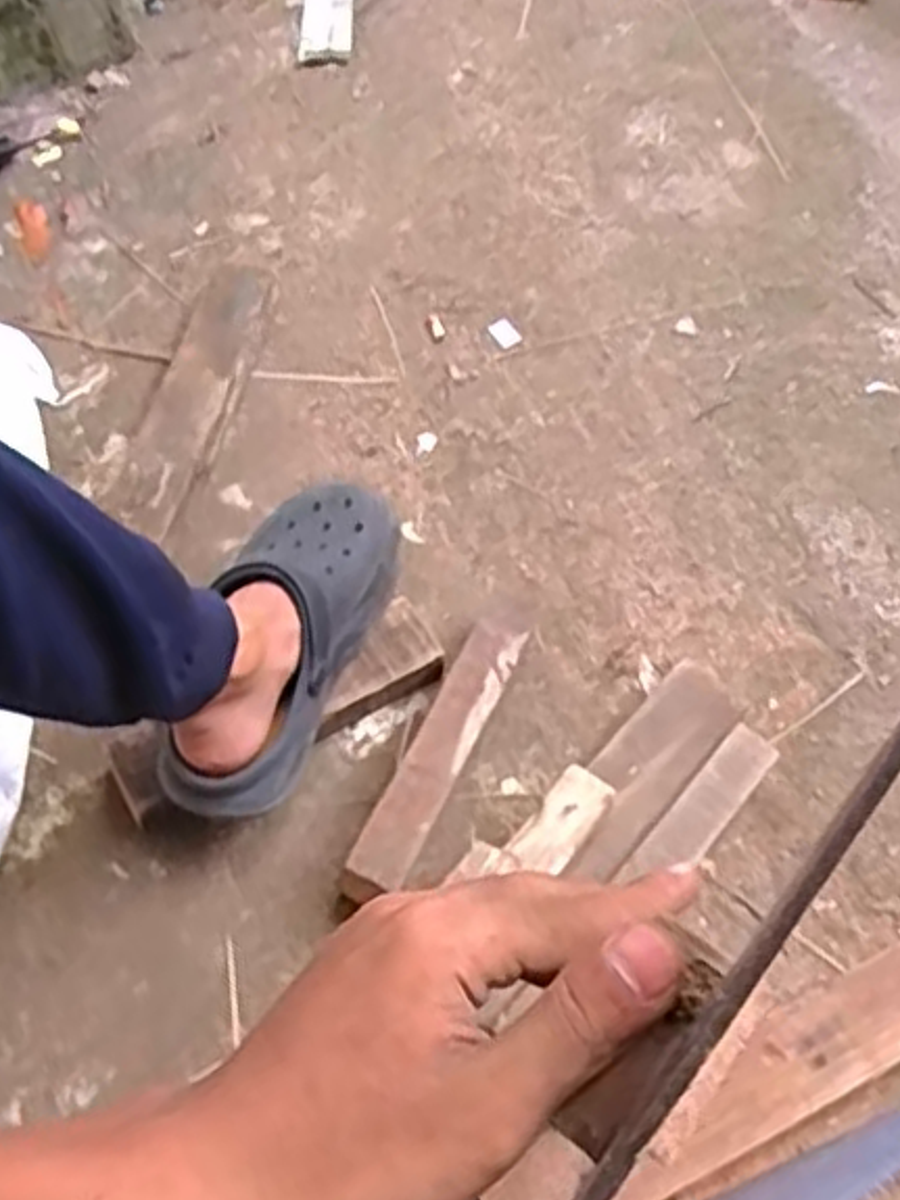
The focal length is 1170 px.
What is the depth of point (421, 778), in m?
0.83
